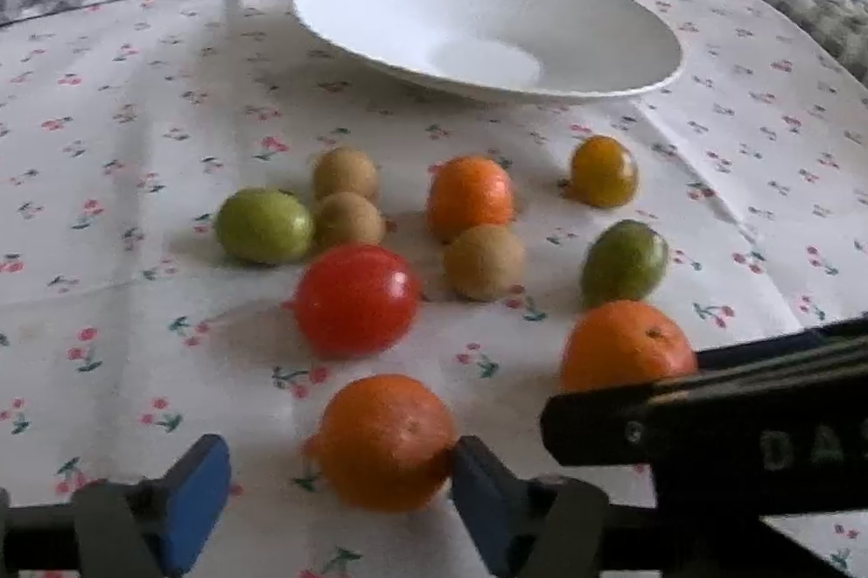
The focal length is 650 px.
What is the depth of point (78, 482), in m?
0.174
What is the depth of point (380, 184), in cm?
26.8
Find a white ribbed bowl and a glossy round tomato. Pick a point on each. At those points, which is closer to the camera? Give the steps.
White ribbed bowl: pixel (482, 26), depth ≈ 36.7 cm
Glossy round tomato: pixel (356, 298), depth ≈ 19.2 cm
Depths: 19.2 < 36.7
Answer: glossy round tomato
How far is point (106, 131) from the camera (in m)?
0.304
